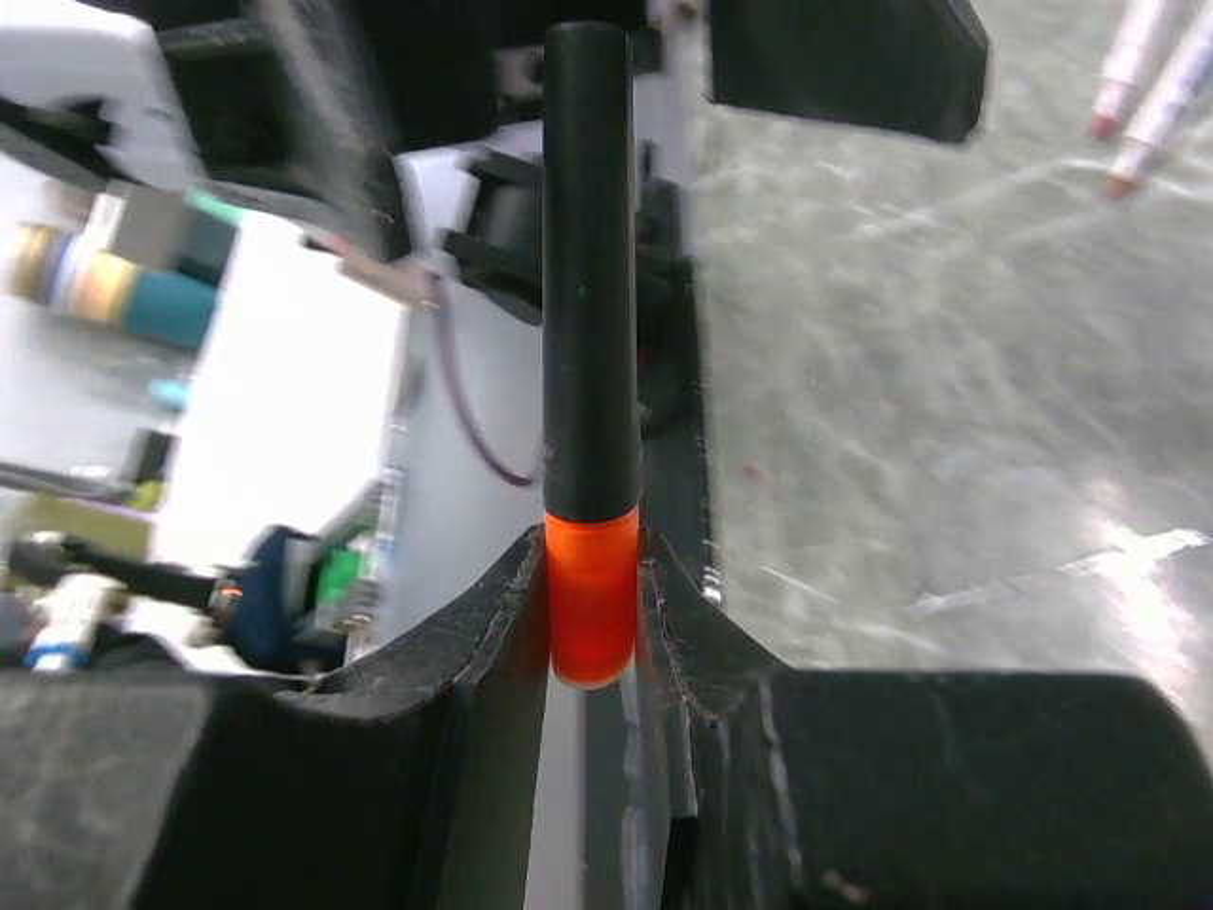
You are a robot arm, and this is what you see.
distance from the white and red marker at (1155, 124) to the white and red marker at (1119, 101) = 1.9 cm
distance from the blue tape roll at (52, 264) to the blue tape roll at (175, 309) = 32.1 cm
